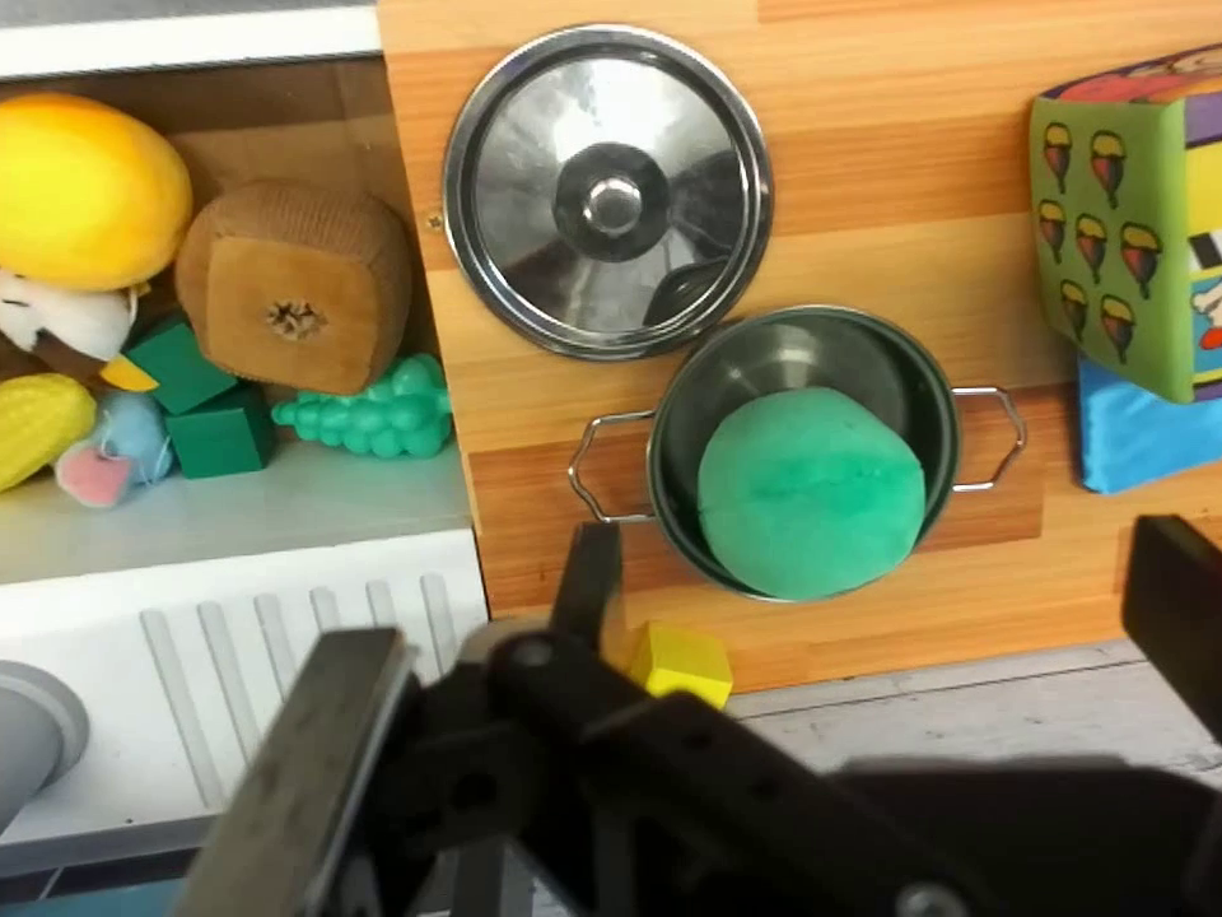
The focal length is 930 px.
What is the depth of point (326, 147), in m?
0.348
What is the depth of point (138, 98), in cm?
33.0
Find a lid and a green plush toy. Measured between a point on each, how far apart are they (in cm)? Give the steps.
Lid: pixel (605, 167), depth ≈ 27.9 cm
Green plush toy: pixel (808, 473), depth ≈ 26.0 cm
Gap across the image ≈ 10.9 cm
Depth gap = 27.9 - 26.0 = 1.9 cm
Distance = √(gap across the image² + depth gap²) = √(10.9² + 1.9²) = 11.1 cm
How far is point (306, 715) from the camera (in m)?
0.100
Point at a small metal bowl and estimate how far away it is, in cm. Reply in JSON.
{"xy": [814, 345], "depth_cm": 30.0}
